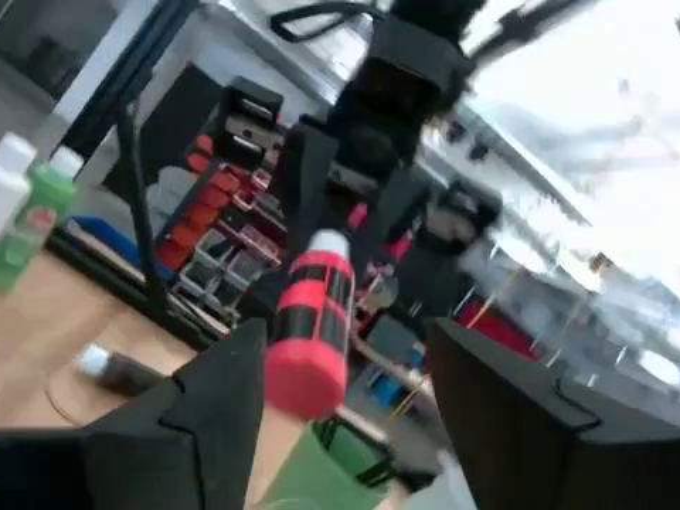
Would a coin placed midway between the green cup seen at (316, 482) and the green bottle seen at (41, 213) be on the right of the green bottle seen at (41, 213) in the photo?
yes
Suppose you trimmed away the right half of the picture. Would most of the green bottle seen at (41, 213) remain?
yes
